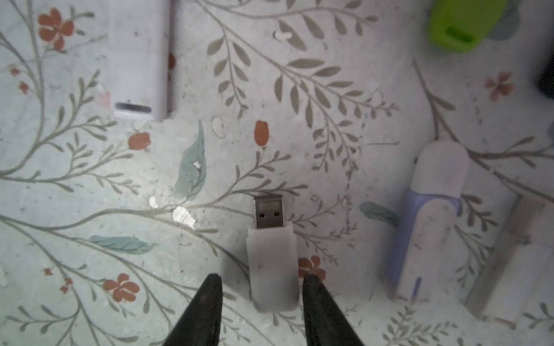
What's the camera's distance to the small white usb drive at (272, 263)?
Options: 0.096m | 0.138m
0.096m
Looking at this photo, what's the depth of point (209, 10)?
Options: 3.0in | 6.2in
3.0in
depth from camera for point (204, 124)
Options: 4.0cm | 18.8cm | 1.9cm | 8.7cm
8.7cm
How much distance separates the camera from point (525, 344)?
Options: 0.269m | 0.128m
0.128m
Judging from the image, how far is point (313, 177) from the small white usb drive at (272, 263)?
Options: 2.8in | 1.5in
1.5in
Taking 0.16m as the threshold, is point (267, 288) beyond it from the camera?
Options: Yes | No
No
